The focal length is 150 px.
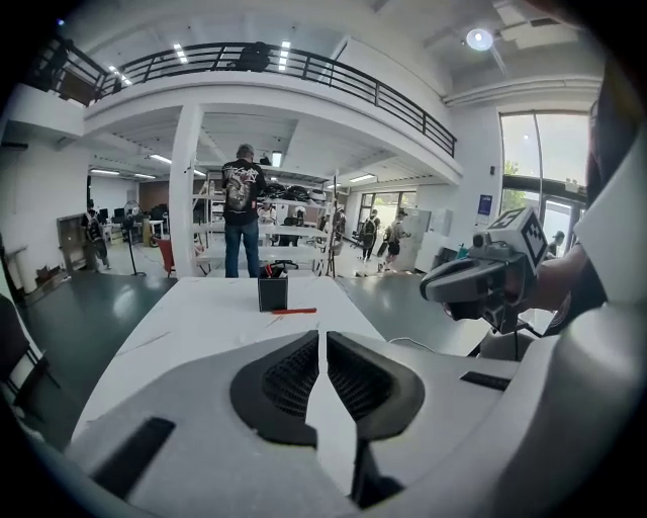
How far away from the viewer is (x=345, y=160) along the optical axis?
3822 mm

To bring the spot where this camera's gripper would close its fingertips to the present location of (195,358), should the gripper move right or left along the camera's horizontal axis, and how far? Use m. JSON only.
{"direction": "left", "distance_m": 0.289}

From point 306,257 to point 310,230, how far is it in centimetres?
48.1

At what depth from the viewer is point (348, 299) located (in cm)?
58.2

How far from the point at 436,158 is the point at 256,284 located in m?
3.861

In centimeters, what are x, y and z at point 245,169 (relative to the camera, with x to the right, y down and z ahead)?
(-76.2, -86.2, 129.3)

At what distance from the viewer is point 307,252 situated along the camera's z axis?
8.919 ft

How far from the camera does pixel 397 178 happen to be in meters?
4.565

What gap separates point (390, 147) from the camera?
2153 mm

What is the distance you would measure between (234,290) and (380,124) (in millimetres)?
2874

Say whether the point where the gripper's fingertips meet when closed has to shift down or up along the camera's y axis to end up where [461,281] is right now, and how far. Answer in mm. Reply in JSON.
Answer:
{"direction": "up", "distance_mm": 26}

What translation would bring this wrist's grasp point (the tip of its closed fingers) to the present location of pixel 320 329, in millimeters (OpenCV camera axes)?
(-13, 154, 302)

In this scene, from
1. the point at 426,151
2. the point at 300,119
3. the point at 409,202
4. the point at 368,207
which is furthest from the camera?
the point at 368,207

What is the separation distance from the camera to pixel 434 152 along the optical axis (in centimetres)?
228.7

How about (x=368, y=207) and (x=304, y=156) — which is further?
(x=368, y=207)

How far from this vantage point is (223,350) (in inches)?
11.30

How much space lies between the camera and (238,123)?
7.128 feet

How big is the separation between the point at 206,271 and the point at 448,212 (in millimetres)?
5665

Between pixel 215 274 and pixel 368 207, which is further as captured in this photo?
pixel 368 207

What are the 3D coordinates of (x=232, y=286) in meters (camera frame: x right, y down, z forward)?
(-0.366, 0.121, 0.560)

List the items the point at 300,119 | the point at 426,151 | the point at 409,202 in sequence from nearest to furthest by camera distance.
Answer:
the point at 300,119 < the point at 426,151 < the point at 409,202

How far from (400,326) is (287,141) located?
4.036 m

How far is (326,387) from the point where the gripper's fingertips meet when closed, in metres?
0.247

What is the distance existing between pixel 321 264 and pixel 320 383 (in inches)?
104.84

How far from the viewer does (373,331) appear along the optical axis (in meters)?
0.420

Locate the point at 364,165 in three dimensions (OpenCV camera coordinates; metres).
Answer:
(1.120, -2.450, 3.662)

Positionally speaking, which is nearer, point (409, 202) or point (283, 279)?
point (283, 279)
